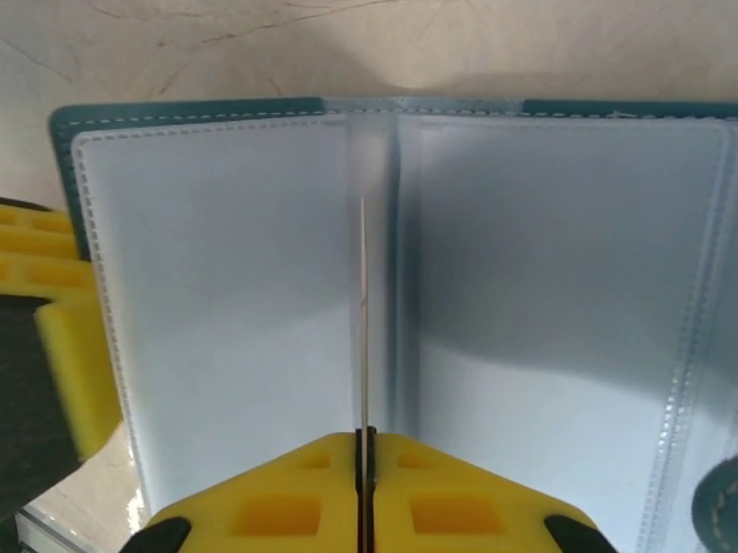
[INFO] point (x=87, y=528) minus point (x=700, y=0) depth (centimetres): 16.2
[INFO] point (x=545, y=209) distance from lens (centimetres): 10.3
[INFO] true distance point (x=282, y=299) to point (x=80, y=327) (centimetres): 3.8
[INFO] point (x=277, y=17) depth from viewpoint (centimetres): 11.7
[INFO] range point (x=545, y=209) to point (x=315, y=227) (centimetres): 4.7
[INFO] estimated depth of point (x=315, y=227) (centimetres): 11.0
